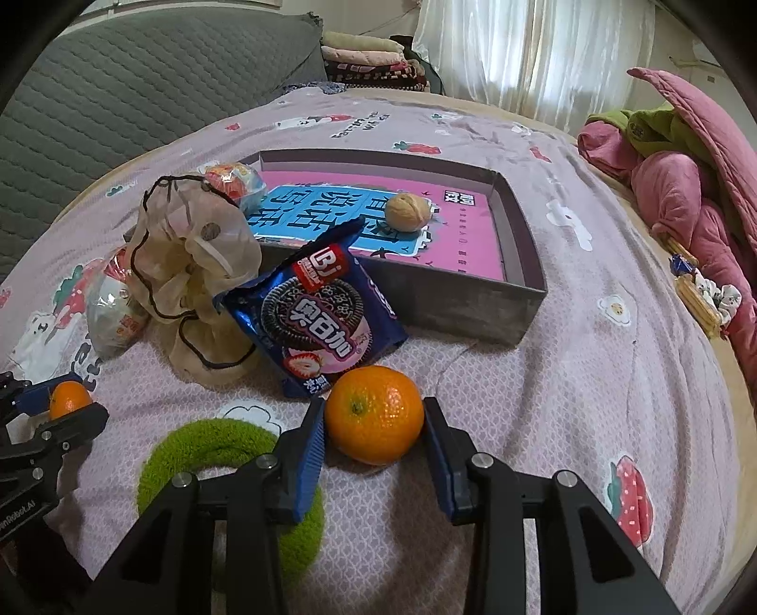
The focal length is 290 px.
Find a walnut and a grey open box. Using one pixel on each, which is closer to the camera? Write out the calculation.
Walnut: at (408, 212), depth: about 18.9 cm
Grey open box: at (454, 298), depth: about 13.6 cm
Depths: 13.6 < 18.9
Closer: grey open box
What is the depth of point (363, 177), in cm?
29.7
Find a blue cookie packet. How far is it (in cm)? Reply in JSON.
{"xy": [315, 317], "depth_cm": 11.4}
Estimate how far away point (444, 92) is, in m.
1.829
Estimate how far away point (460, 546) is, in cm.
8.7
